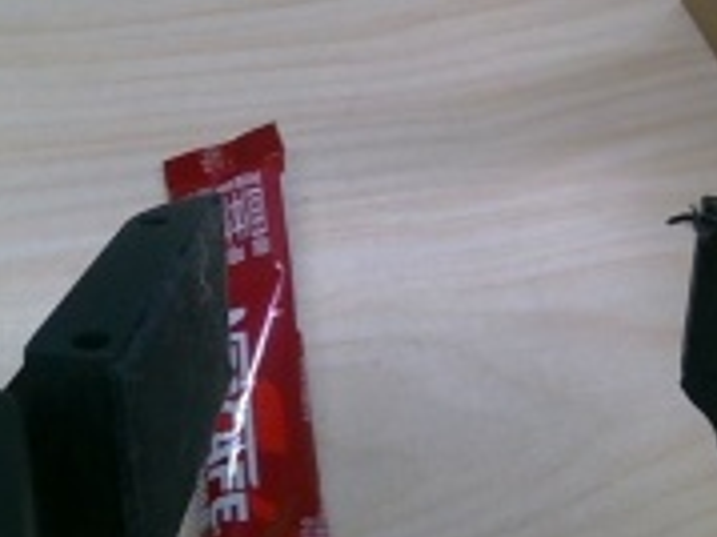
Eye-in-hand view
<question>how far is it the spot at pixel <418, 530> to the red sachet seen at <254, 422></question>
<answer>It comes to 3.5 cm.</answer>
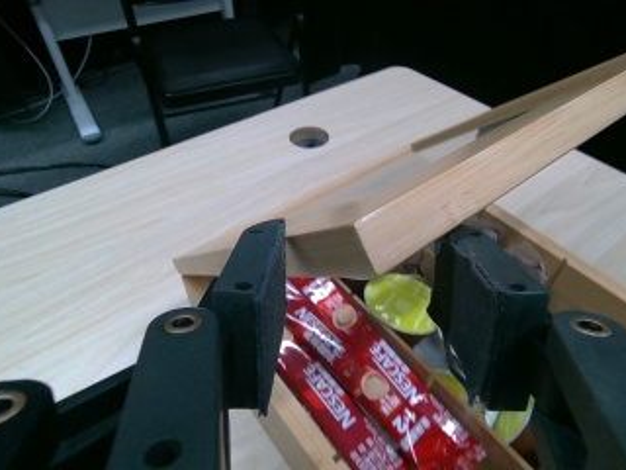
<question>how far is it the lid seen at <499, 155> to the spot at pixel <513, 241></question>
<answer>It comes to 23.3 cm.</answer>
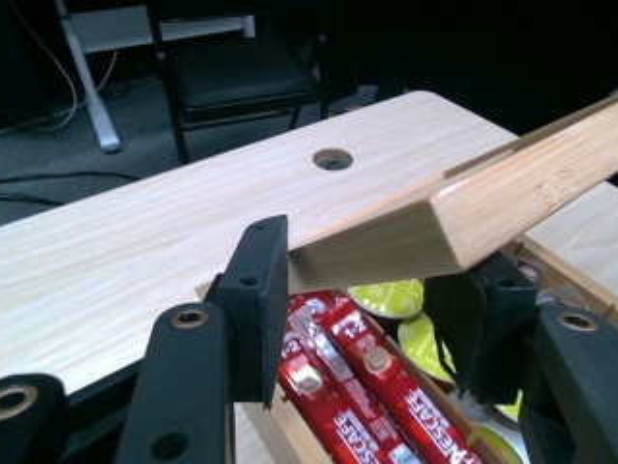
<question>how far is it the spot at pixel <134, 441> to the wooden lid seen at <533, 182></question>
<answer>It comes to 7.6 cm.</answer>
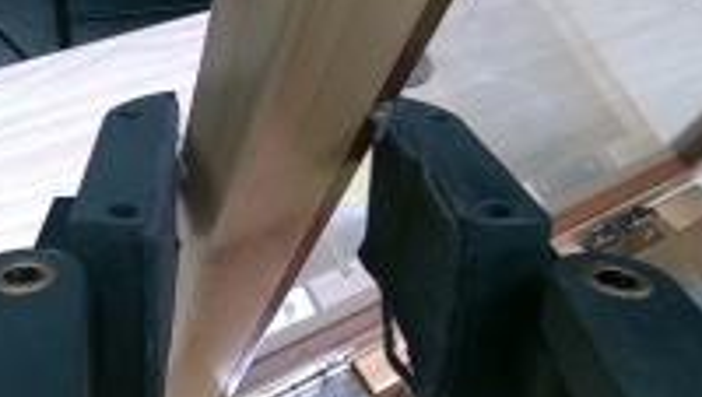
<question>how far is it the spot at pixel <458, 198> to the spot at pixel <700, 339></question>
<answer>It comes to 2.4 cm.</answer>
